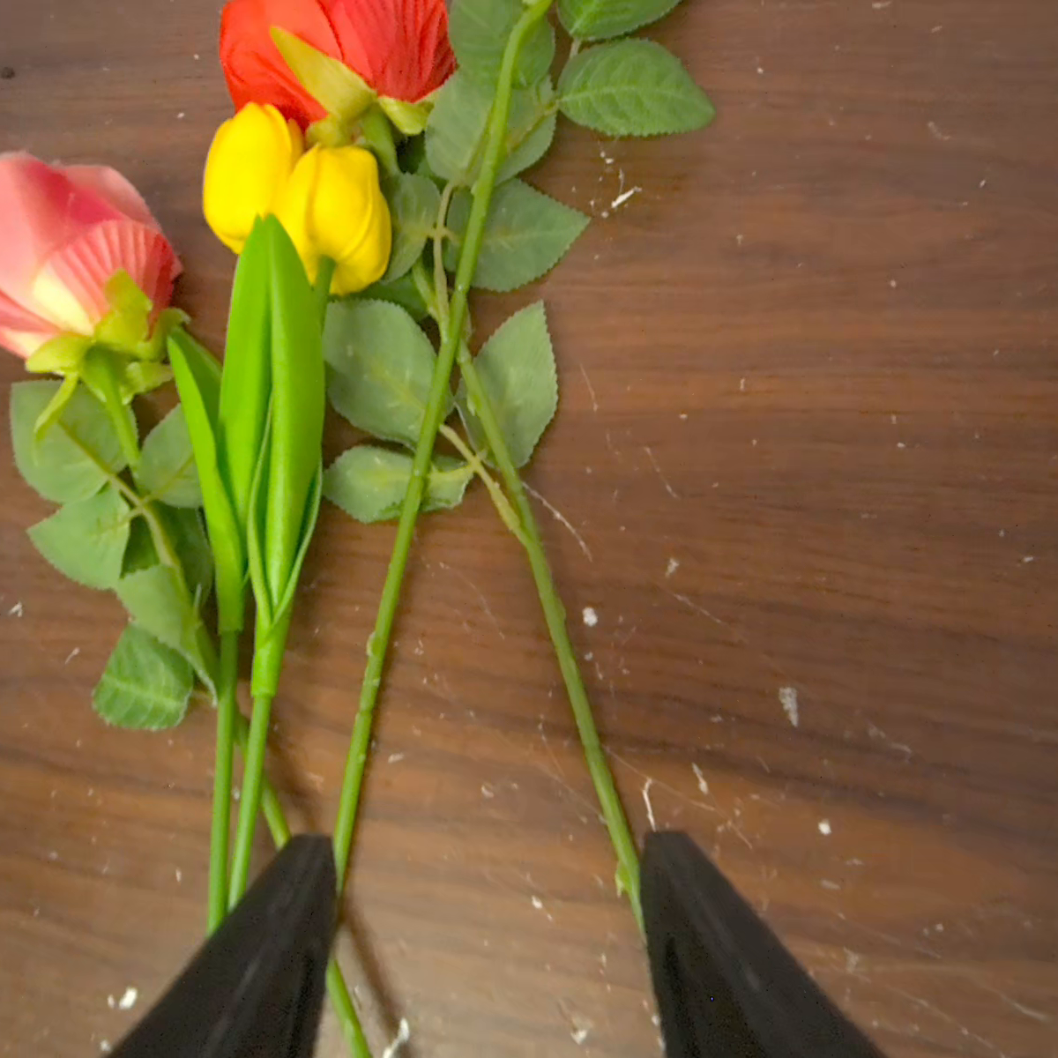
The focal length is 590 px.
Question: If the pink rose at (43, 229) is nudged a bit to the right in the camera view, does the horizontal gap between it and the red rose at (391, 41) shrink?
Answer: yes

Question: Moving the pink rose at (43, 229) away from the photo's centre by pulling: which side is the puller on, right or left?
Answer: left

